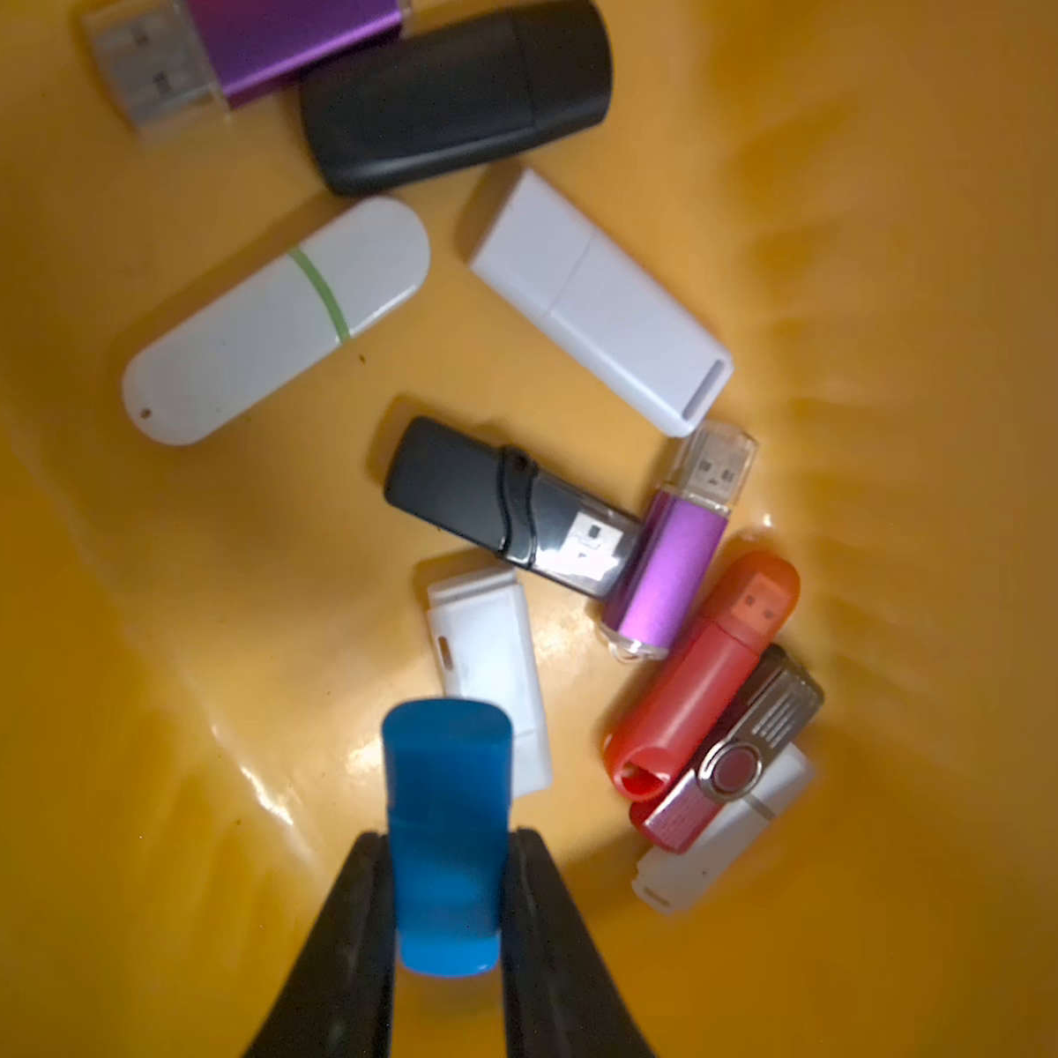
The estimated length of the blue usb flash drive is 39 mm.
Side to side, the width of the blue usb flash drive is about 16 mm.
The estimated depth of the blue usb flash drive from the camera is 77 mm.
